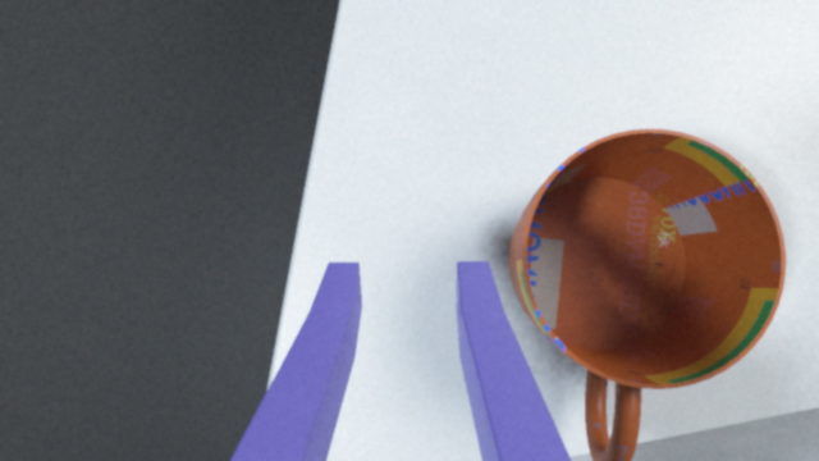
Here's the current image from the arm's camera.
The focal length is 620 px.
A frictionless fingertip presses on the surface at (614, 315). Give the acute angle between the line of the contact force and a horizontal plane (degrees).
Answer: 90°
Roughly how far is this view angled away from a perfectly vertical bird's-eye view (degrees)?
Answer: 5°
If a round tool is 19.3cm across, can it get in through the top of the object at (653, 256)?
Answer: no
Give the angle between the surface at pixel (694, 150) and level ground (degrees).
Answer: 89°
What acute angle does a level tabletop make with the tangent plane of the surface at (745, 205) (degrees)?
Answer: 88°
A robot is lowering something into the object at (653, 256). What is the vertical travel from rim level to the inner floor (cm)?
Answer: 7.7cm
